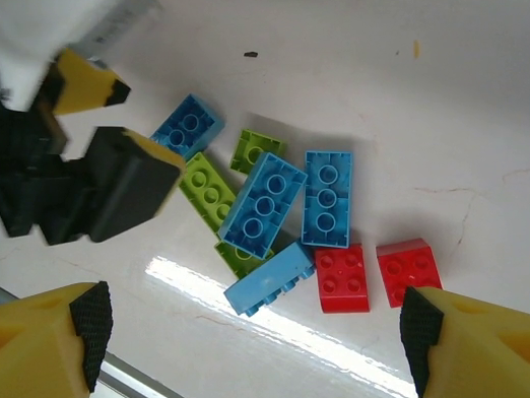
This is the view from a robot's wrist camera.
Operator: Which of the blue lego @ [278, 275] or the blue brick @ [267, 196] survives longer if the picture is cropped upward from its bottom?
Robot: the blue brick
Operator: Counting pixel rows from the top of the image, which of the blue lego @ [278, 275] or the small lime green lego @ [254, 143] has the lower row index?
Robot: the small lime green lego
